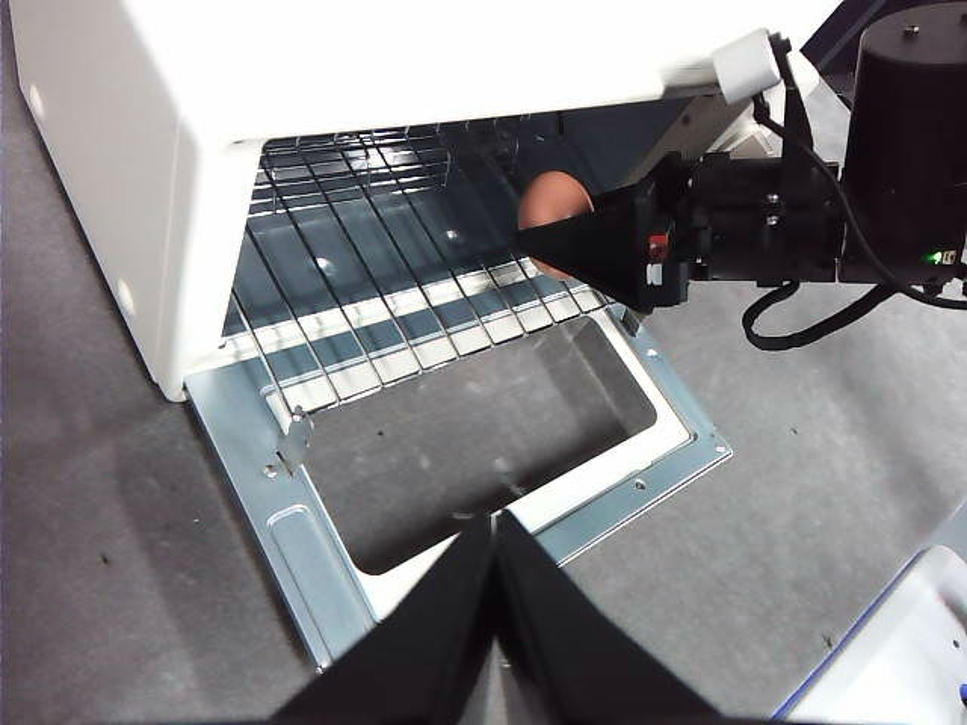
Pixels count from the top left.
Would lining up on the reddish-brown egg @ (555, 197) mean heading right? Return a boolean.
True
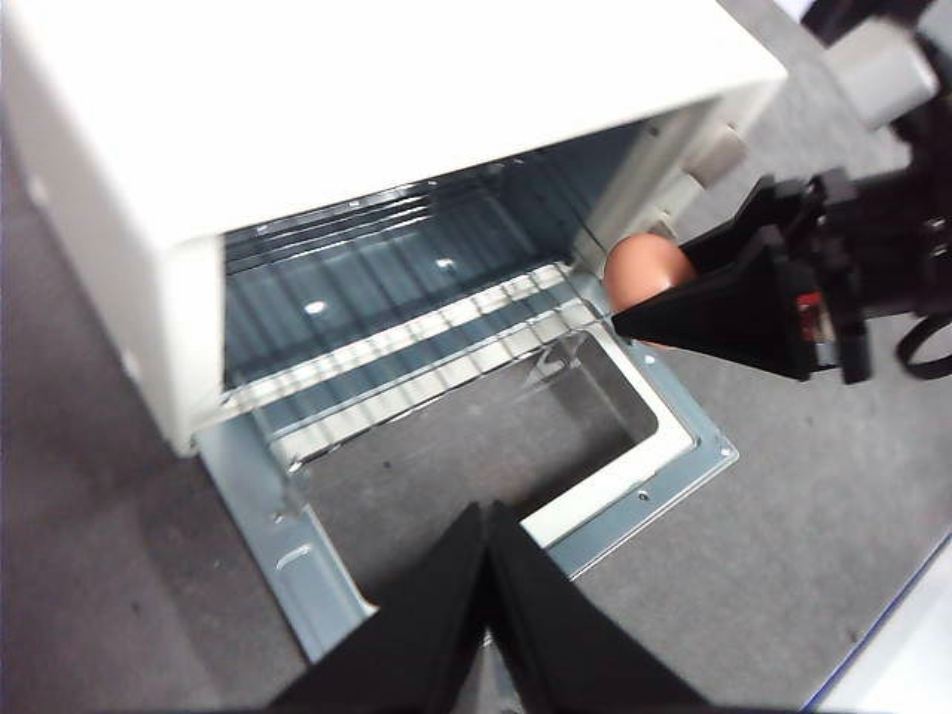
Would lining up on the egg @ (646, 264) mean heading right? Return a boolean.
True
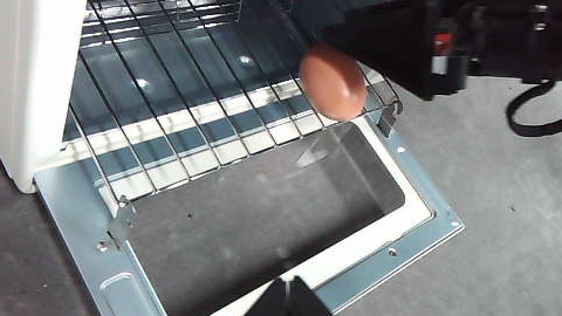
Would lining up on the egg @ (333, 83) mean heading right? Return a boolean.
True
